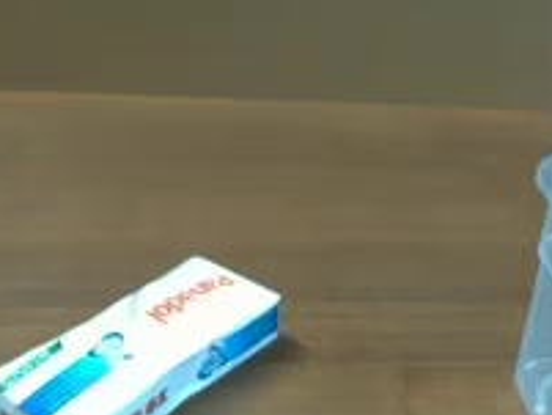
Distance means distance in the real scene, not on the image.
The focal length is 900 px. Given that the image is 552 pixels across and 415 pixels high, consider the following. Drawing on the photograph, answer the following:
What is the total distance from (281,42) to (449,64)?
0.12 m

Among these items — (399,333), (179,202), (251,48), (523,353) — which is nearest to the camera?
(523,353)

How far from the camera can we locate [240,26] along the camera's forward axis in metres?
0.60

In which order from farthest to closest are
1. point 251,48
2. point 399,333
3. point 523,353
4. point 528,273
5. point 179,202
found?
point 251,48 → point 179,202 → point 528,273 → point 399,333 → point 523,353

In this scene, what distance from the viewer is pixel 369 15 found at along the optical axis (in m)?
0.60

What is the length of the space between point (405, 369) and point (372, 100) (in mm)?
284

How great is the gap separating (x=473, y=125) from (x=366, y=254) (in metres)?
0.19

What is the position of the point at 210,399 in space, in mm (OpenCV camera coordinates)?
(-27, 78, 358)

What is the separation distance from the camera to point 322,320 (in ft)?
1.35

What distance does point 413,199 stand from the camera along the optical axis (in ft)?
1.70

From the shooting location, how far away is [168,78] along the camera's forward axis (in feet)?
2.02

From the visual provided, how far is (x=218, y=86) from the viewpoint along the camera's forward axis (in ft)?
2.03

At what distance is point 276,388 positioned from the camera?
36.9cm

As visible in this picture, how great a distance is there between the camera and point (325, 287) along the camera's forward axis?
43.6cm

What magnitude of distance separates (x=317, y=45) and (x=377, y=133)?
7.4cm

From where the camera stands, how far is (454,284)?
0.44 metres

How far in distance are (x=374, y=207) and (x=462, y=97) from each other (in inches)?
6.57

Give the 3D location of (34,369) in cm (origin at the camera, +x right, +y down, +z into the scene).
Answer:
(-9.0, 6.0, 32.5)

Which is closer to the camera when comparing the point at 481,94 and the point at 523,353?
the point at 523,353

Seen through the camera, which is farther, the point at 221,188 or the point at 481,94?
the point at 481,94

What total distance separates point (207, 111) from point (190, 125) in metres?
0.03

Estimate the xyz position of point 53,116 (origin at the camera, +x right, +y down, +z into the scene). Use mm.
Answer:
(-146, -59, 582)
